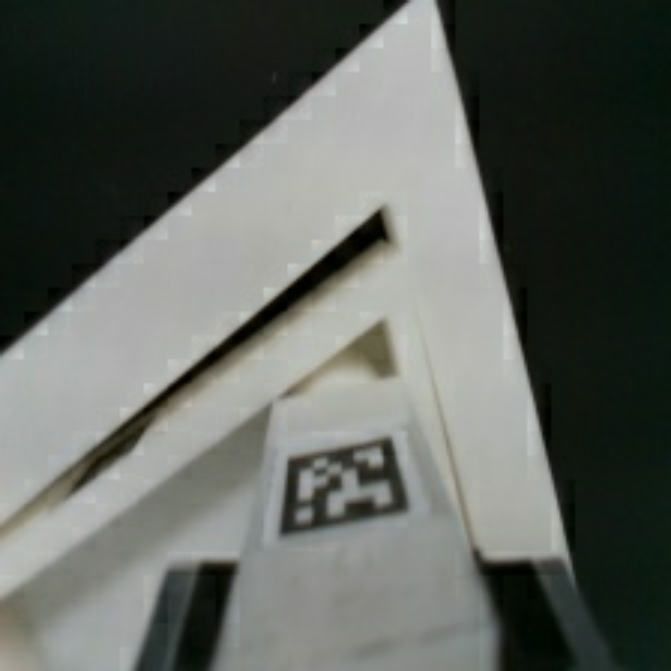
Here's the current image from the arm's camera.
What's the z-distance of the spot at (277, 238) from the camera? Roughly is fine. 0.11 m.
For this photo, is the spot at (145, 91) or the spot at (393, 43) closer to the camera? The spot at (393, 43).
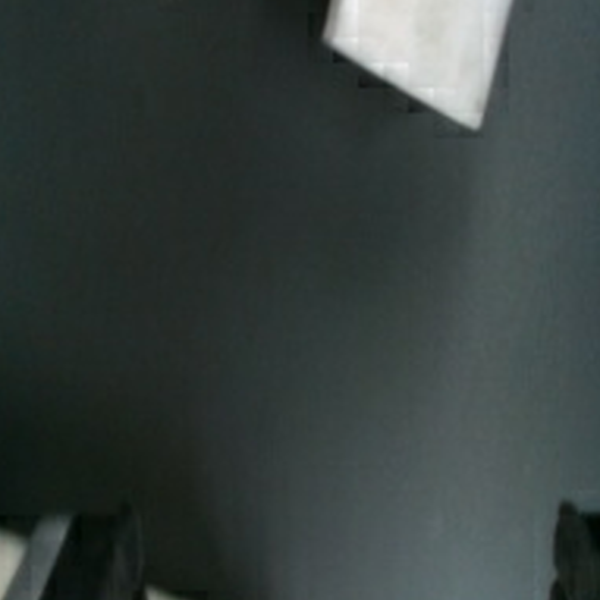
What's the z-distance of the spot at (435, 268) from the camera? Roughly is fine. 0.14 m.
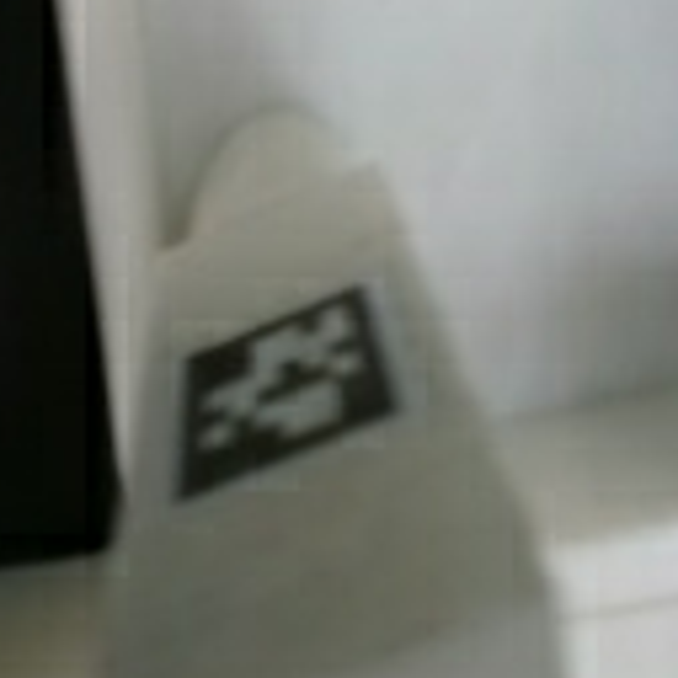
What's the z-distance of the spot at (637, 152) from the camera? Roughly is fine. 0.14 m.
